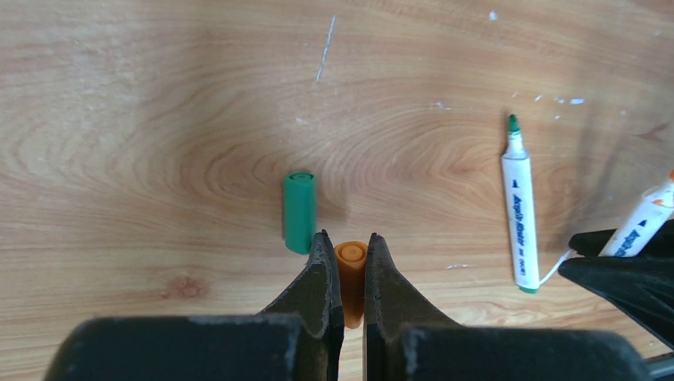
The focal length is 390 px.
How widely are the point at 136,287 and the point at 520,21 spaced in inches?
7.26

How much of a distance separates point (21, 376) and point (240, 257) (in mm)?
87

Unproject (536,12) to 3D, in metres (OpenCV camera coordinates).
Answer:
(0.083, -0.074, 0.157)

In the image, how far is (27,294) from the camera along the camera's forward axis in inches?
5.26

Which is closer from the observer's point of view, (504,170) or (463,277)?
(504,170)

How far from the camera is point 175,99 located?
4.94 inches

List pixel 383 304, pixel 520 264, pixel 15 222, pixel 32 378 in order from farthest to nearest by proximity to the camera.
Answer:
pixel 520 264
pixel 32 378
pixel 15 222
pixel 383 304

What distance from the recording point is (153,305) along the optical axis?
151 millimetres

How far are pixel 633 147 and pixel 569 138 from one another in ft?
0.182

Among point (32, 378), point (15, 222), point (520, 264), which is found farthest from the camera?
point (520, 264)

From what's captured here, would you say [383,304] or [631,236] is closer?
[383,304]

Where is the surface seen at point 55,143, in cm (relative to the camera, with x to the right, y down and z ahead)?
(-8.4, -1.4, 11.9)

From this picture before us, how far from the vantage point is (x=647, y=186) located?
0.762ft

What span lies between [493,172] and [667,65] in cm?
11.7

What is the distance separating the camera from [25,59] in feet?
0.360

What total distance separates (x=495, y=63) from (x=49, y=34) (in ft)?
0.504

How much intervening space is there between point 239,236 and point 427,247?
0.296 feet

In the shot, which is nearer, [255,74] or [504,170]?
[255,74]

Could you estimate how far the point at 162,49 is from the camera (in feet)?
0.391

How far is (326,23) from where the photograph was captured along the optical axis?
0.132 m

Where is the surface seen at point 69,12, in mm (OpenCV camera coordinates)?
(-72, -48, 109)

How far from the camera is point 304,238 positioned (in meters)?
0.152

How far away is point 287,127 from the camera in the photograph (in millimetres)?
141
